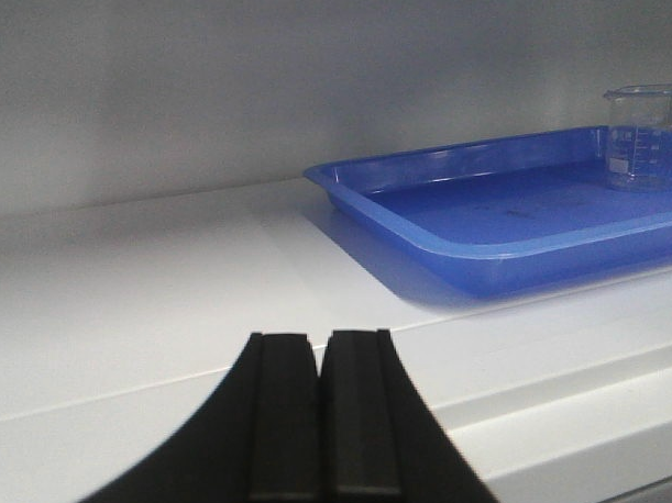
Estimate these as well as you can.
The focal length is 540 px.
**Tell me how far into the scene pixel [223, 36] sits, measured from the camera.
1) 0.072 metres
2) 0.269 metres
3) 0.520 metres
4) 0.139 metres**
3

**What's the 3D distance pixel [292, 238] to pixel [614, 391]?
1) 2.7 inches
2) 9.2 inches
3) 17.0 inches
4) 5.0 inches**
2

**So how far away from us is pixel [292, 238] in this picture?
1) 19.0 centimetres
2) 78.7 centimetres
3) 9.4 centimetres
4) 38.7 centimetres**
4

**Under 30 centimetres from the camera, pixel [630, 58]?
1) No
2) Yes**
1

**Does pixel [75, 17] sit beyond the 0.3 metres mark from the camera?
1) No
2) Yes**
2

